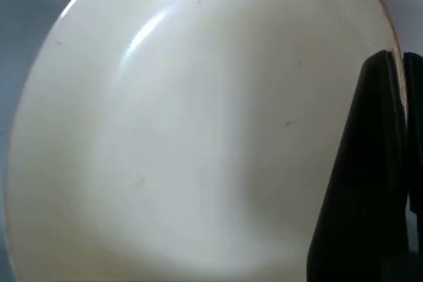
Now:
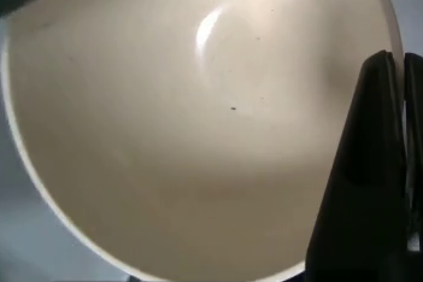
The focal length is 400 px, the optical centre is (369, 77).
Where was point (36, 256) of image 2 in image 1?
out of view
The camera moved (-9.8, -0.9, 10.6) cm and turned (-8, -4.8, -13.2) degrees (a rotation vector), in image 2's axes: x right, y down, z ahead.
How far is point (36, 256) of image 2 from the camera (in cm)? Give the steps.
In image 1: out of view, so can't triangulate
Estimated depth ≈ 64.1 cm
